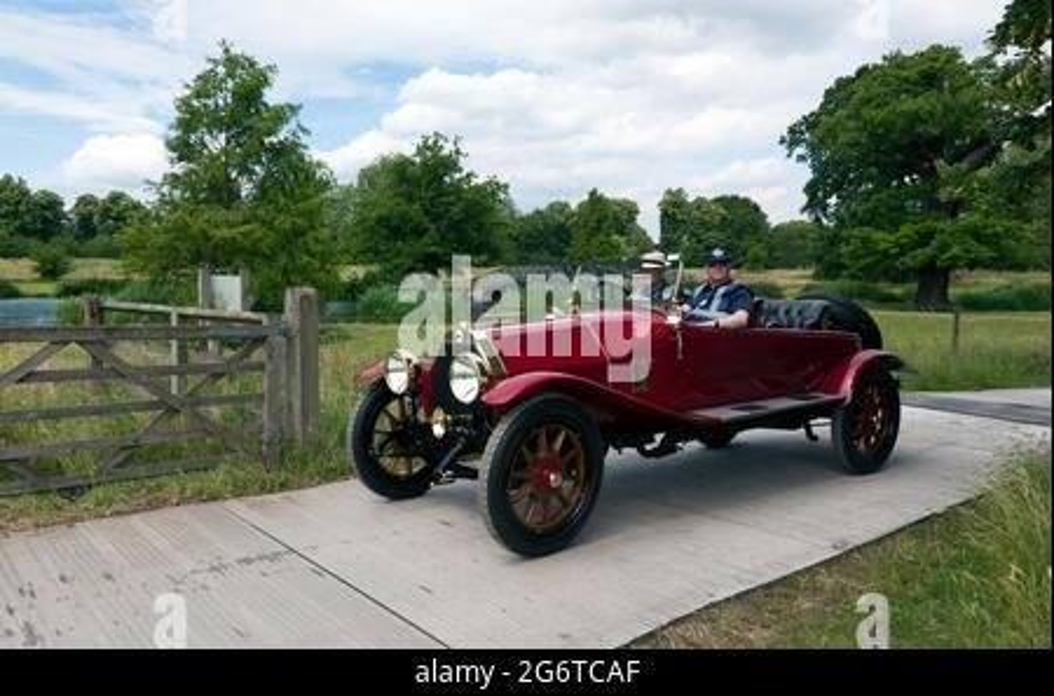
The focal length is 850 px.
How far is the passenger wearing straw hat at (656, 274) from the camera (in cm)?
532.4
